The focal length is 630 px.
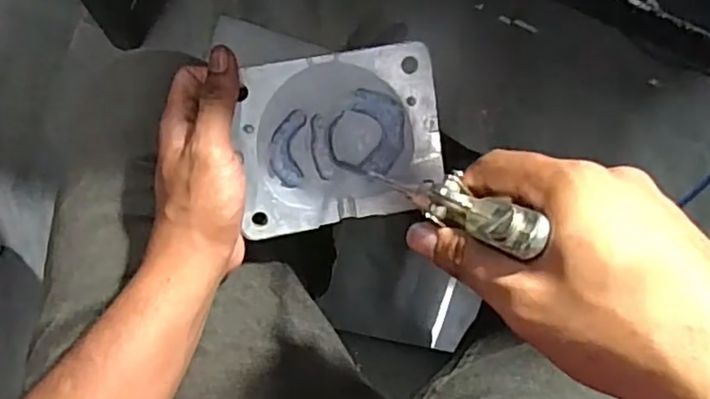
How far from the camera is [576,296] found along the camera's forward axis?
8.61 inches

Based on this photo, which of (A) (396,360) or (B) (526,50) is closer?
(A) (396,360)

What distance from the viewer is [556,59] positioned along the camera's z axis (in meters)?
1.044

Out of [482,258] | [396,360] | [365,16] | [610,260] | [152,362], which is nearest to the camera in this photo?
[610,260]

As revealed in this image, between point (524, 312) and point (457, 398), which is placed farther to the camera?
point (457, 398)

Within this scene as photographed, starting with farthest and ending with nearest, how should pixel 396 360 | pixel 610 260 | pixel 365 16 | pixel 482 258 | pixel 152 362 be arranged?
pixel 365 16 → pixel 396 360 → pixel 152 362 → pixel 482 258 → pixel 610 260

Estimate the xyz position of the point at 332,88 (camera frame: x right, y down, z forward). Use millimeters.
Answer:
(-14, -70, 400)

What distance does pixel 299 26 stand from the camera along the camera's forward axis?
97.4 centimetres

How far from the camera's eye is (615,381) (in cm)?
21.8

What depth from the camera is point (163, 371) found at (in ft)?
1.152

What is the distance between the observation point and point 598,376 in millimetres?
221

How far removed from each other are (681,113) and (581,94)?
177mm

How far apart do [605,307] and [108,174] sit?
0.325m

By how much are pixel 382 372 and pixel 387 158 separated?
0.674 feet

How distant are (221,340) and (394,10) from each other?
0.741m

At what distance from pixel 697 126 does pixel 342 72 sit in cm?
89.7

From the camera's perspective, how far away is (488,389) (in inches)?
18.34

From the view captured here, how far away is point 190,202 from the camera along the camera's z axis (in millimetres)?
362

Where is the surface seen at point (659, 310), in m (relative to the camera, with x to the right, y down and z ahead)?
(0.100, 0.037, 0.208)

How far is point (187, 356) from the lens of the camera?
37.0 cm

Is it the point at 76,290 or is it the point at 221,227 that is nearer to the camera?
the point at 221,227

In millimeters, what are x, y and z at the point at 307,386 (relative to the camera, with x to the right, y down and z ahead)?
(-30, 118, 401)

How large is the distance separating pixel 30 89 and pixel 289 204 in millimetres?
638
